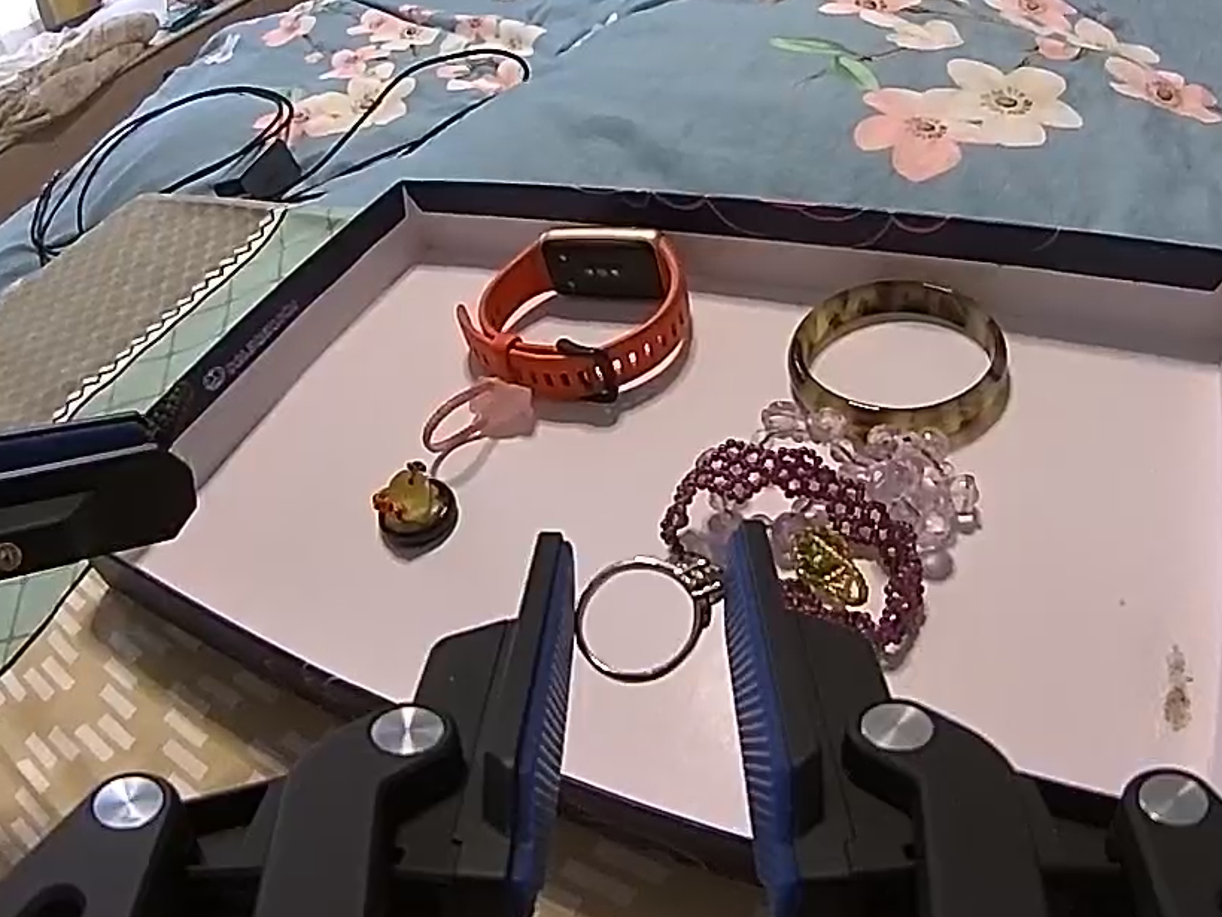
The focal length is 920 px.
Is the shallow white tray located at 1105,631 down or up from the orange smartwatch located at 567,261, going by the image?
down
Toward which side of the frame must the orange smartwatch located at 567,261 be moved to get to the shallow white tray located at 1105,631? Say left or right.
right
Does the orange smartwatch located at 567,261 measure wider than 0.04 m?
yep
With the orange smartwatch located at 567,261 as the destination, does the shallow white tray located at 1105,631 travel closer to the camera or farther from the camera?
farther
